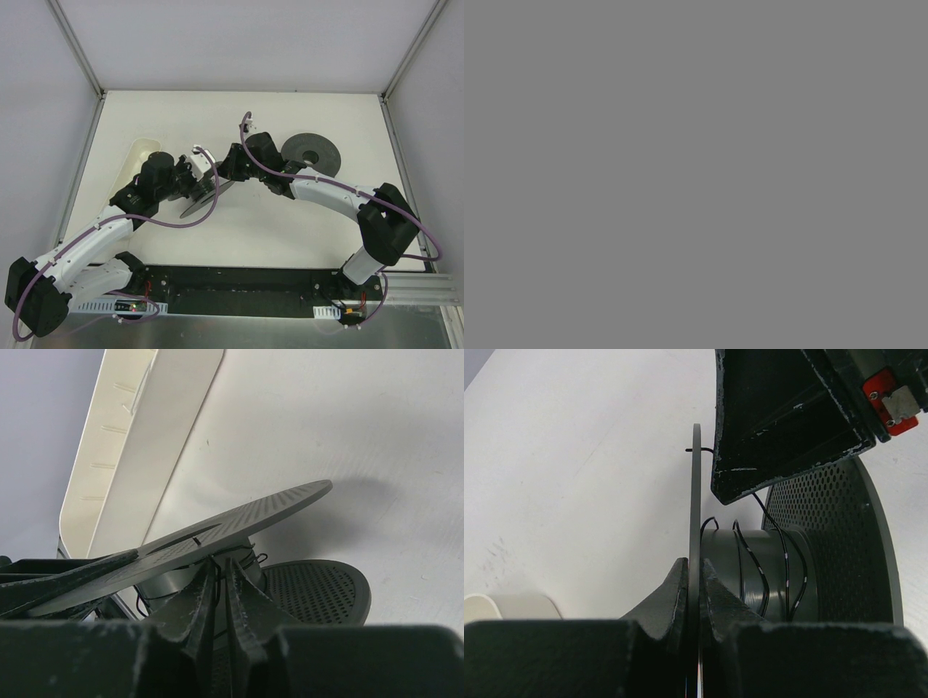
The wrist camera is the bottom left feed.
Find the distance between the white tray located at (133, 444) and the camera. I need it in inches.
12.8 inches, roughly.
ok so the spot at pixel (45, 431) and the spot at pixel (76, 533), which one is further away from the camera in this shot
The more distant is the spot at pixel (45, 431).
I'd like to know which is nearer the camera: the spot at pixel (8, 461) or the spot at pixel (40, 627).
The spot at pixel (40, 627) sits closer.
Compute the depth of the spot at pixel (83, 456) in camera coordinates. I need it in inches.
About 15.9 inches.
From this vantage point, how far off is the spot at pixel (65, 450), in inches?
The camera is 22.9 inches from the spot at pixel (65, 450).
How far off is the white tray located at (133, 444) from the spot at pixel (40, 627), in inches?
About 12.6 inches, straight-line.
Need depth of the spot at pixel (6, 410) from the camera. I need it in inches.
Estimated at 19.3 inches.
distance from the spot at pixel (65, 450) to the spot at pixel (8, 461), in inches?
It's about 3.8 inches.
